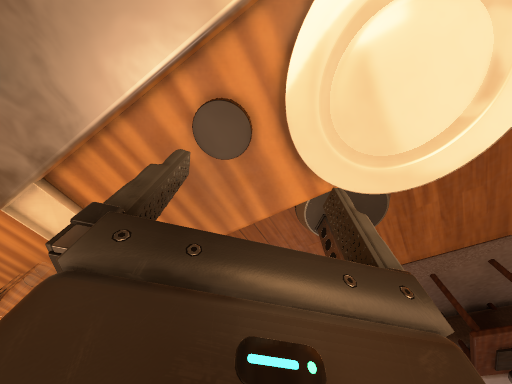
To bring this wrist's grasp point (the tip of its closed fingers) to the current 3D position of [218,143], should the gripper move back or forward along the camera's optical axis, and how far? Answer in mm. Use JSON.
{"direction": "forward", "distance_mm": 91}

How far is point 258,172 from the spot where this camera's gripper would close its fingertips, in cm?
12.9

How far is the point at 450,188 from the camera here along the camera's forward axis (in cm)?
131.9

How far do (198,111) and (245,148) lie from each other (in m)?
0.069

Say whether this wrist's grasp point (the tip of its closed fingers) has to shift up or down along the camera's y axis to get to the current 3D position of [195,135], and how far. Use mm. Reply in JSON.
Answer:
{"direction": "up", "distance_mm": 61}

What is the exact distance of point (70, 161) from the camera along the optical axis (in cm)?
28.3

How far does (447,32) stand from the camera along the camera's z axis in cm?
18.6

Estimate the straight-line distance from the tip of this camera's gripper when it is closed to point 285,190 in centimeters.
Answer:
14.8

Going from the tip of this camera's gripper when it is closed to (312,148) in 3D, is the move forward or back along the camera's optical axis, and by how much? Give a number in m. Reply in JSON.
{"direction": "forward", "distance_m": 0.089}

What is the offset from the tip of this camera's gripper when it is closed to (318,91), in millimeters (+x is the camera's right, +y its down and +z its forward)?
(63, -99, 56)

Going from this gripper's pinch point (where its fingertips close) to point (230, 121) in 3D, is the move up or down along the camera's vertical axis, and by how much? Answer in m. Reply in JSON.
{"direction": "up", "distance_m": 0.074}

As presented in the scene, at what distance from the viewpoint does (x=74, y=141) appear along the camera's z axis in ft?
0.787

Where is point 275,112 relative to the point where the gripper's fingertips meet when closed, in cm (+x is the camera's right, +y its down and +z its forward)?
(2.0, -8.7, 8.3)

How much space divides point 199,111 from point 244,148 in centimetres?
6.7

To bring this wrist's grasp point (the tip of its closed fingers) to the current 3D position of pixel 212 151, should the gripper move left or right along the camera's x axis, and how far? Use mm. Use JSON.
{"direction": "left", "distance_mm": 60}

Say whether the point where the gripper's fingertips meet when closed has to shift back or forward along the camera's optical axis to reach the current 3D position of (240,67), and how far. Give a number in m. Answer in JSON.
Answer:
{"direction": "forward", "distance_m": 0.060}

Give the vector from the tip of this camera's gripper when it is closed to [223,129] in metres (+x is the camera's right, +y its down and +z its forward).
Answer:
(-0.043, -0.066, 0.081)

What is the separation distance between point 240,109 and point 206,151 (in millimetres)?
68

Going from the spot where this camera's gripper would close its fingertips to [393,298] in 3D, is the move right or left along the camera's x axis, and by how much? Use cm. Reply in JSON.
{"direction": "right", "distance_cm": 3.9}

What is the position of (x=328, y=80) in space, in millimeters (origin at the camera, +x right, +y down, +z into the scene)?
(77, -119, 208)
